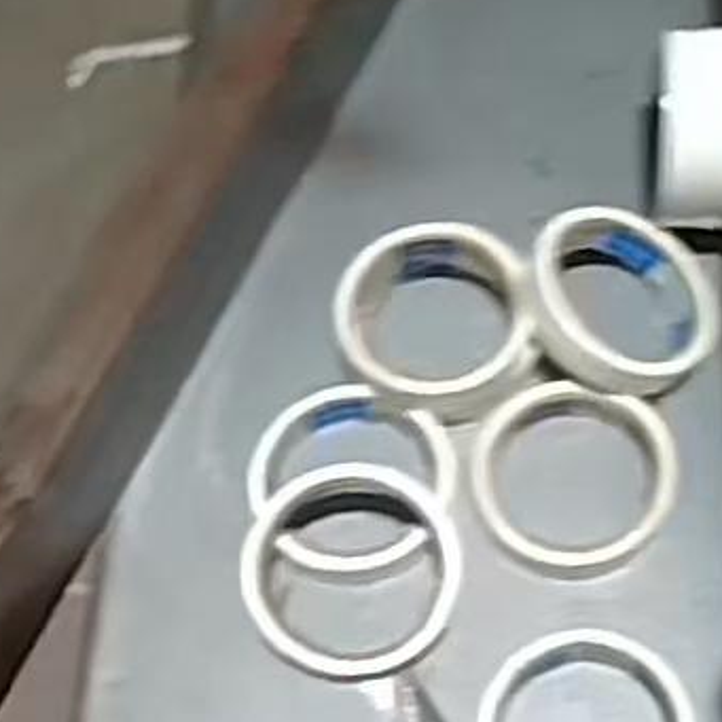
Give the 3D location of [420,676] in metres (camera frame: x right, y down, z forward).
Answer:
(0.025, 0.135, 0.593)

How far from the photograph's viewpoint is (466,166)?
0.726 m

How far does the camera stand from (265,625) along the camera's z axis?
0.601 metres

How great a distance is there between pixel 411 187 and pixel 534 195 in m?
0.063

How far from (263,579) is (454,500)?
90mm

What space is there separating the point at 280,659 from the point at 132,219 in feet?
0.655

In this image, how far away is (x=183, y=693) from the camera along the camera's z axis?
1.959ft

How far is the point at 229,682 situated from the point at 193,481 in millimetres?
100

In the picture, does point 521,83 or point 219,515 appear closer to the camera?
point 219,515

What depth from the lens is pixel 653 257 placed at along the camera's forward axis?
67.2 centimetres

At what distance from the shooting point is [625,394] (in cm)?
63.8

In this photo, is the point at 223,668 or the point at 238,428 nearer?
the point at 223,668

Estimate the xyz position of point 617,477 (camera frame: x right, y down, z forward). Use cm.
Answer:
(12.9, 5.8, 69.7)

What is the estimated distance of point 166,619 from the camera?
0.610m

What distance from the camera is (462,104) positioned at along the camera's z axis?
0.735 m

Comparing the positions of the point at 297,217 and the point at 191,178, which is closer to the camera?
the point at 191,178

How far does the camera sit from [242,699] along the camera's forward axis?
595 millimetres

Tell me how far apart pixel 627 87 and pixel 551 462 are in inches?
7.61

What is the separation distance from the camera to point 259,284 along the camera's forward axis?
0.709m

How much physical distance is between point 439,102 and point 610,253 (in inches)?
5.09

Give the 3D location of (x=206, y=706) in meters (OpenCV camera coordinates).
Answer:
(-0.065, 0.146, 0.595)
